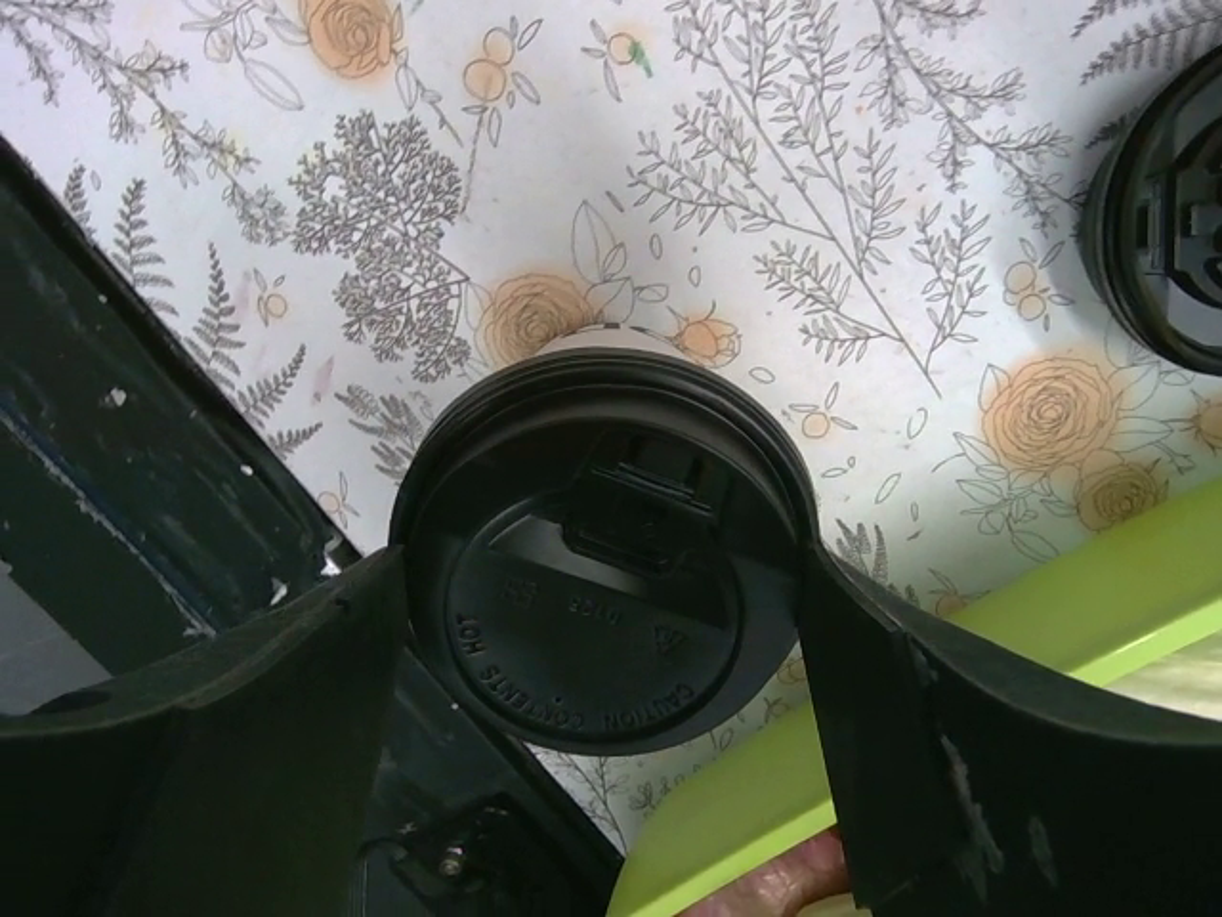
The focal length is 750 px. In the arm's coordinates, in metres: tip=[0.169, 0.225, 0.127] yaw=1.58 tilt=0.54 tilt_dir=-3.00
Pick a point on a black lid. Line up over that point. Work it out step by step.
Black lid: pixel (604, 511)
Going straight down, the gripper lands at: (604, 563)
Gap right in the image: about 0.001 m
Gap up in the image: about 0.017 m
Image right, in the arm's axes = (cos(yaw), sin(yaw)) = (cos(1.58), sin(1.58)) = (-0.009, 1.000)
Image up, in the arm's axes = (-sin(yaw), cos(yaw)) = (-1.000, -0.009)
Move = gap right * image right + gap up * image up = 0.001 * (-0.009, 1.000) + 0.017 * (-1.000, -0.009) = (-0.017, 0.001) m
Target = tip + move = (0.169, 0.225) + (-0.017, 0.001) = (0.152, 0.226) m
Distance to move = sqrt((-0.017)^2 + 0.001^2) = 0.017 m
Lined up to begin with (within 0.02 m)? 0.017 < 0.02, so yes
